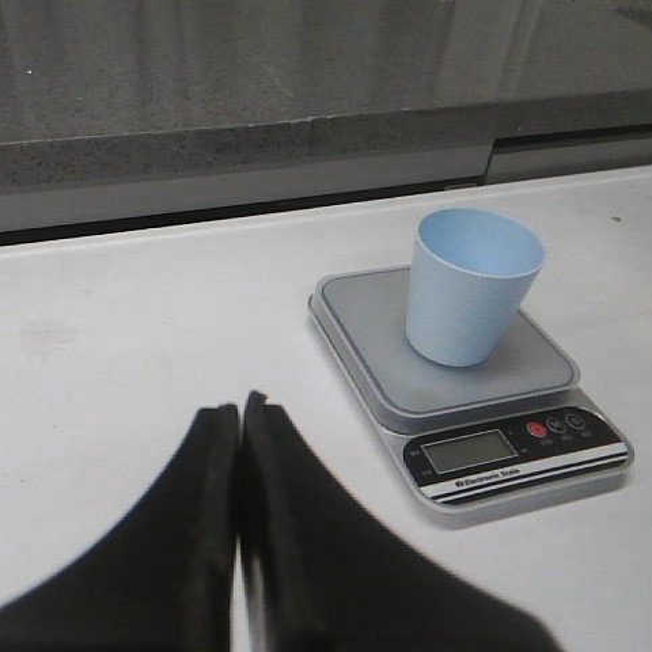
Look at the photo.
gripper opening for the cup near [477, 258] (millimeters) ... 68
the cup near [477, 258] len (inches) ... 4.0
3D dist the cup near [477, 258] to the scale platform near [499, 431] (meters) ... 0.112
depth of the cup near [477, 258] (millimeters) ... 441
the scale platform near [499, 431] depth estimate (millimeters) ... 414
